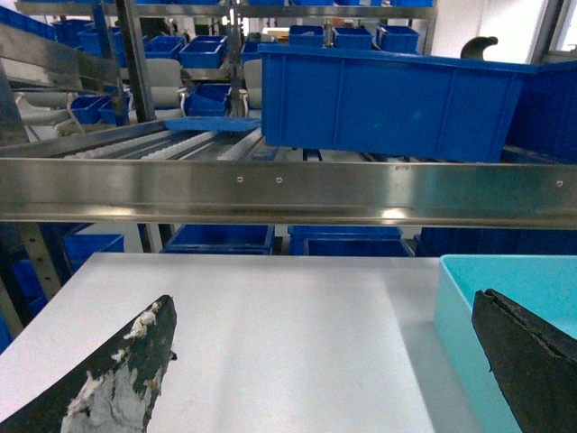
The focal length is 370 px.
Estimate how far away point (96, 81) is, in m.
1.251
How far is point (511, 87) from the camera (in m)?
0.622
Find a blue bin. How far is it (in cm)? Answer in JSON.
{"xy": [449, 107], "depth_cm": 64.0}
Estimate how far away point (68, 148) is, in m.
0.799
